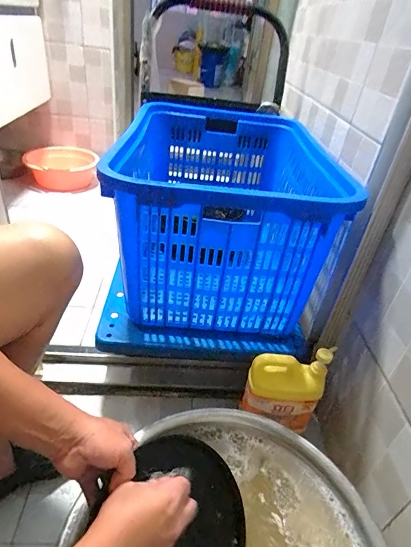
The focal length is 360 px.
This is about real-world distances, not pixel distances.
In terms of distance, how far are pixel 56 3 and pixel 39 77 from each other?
12.28 inches

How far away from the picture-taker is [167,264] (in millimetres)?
655

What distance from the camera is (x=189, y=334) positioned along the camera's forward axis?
2.493 ft

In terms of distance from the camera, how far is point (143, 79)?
104.6cm

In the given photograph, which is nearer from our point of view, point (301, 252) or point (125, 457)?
point (125, 457)

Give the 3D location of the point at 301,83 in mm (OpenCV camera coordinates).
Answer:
(311, -613, 1153)

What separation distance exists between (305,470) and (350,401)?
0.556 ft

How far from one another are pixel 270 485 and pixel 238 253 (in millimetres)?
394

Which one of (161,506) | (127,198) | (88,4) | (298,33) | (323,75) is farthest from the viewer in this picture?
(88,4)

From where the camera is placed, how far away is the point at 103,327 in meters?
0.763

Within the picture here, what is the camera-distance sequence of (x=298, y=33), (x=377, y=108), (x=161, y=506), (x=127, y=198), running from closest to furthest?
(x=161, y=506)
(x=127, y=198)
(x=377, y=108)
(x=298, y=33)

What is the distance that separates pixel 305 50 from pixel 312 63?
0.363ft

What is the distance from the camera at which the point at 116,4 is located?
1.719m

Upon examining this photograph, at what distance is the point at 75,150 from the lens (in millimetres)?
1793

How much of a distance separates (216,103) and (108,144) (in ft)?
2.571

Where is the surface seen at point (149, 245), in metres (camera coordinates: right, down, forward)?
(-0.100, -0.051, 0.638)

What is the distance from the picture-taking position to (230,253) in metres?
0.648

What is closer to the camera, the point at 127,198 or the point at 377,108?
the point at 127,198

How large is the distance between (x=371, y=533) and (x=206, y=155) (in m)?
1.004

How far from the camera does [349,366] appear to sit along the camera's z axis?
2.340 ft

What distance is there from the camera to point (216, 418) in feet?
2.213

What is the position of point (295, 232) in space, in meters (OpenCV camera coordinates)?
(0.157, -0.072, 0.625)

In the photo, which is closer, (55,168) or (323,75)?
(323,75)
